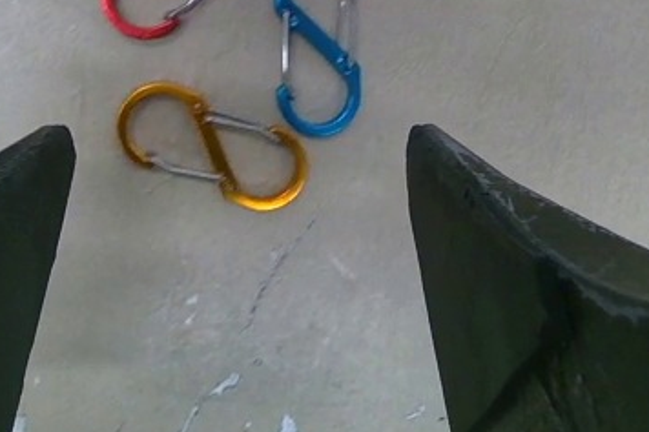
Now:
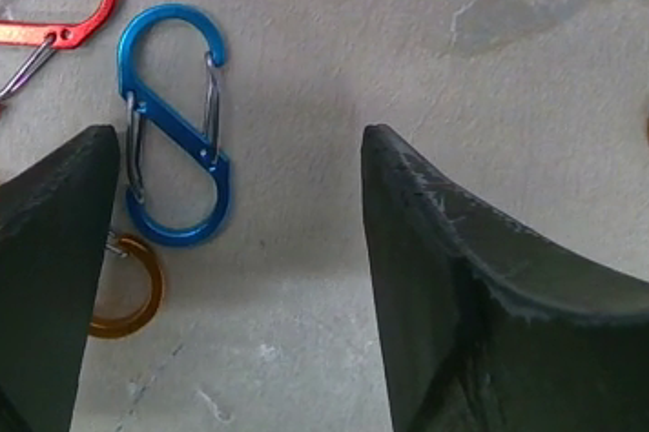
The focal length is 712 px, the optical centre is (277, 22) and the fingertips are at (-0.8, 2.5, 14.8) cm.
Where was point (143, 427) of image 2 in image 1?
[282, 287]
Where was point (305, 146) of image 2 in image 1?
[414, 59]
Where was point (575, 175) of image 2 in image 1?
[620, 90]
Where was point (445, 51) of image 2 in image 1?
out of view
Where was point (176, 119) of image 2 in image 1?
[318, 32]
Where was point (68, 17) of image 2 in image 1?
out of view
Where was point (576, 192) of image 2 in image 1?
[621, 103]
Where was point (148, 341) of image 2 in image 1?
[289, 216]
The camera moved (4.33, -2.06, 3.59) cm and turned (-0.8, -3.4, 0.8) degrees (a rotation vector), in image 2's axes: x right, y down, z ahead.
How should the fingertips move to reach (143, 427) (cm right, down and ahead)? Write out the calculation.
In image 1: (282, 287)
Lens distortion: small
With the camera's turn undone = (282, 287) rotated by (0.8, 3.4, -0.8) degrees = (328, 276)
Parallax in x = 328 − 143 = 185 px
Pixels from centre = 328 − 277 = 51 px
Depth = (focal length × move right − pixels from centre × move ahead) ÷ parallax = (712 × 4.33 − 51 × 3.59) ÷ 185 = (3082.96 − 183.09) ÷ 185 = 2899.87 ÷ 185 = 15.7 cm
Right of the camera = (x − centre x) × depth ÷ focal length = (143 − 277) × 15.7 ÷ 712 = -3.0 cm
Down from the camera = (y − centre y) × depth ÷ focal length = (427 − 22) × 15.7 ÷ 712 = 8.9 cm
Offset = (right, down, depth) − fingertips = (-3.0, 8.9, 15.7) − (-0.8, 2.5, 14.8) = (-2.2, 6.4, 0.9) cm
Would closing now pinch that exact spot? no
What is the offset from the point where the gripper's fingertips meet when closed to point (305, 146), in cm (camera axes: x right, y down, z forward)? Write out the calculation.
In image 1: (414, 59)
Lens distortion: small
With the camera's turn undone = (414, 59) rotated by (0.8, 3.4, -0.8) degrees = (459, 47)
Parallax in x = 459 − 305 = 154 px
Pixels from centre = 459 − 277 = 182 px
Depth = (focal length × move right − pixels from centre × move ahead) ÷ parallax = (712 × 4.33 − 182 × 3.59) ÷ 154 = (3082.96 − 653.38) ÷ 154 = 2429.58 ÷ 154 = 15.8 cm
Right of the camera = (x − centre x) × depth ÷ focal length = (305 − 277) × 15.8 ÷ 712 = 0.6 cm
Down from the camera = (y − centre y) × depth ÷ focal length = (146 − 22) × 15.8 ÷ 712 = 2.8 cm
Offset = (right, down, depth) − fingertips = (0.6, 2.8, 15.8) − (-0.8, 2.5, 14.8) = (1.4, 0.3, 1.0) cm
Would closing now pinch that exact spot? yes
